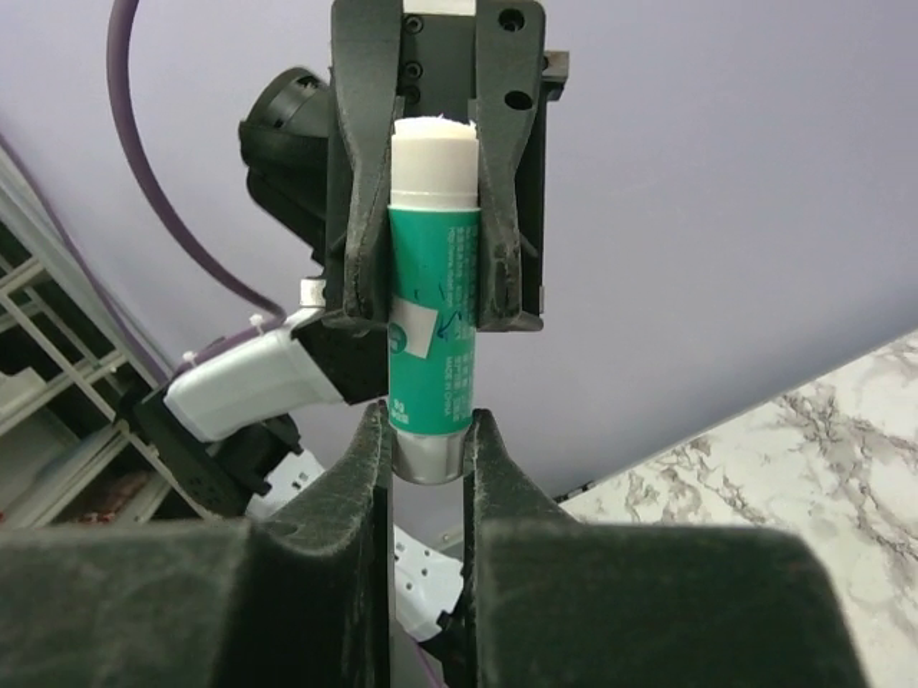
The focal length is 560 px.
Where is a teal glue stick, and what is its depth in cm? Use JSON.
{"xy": [435, 149], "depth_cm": 10.2}
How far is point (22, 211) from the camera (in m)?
0.61
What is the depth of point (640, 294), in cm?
69.8
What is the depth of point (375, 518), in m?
0.08
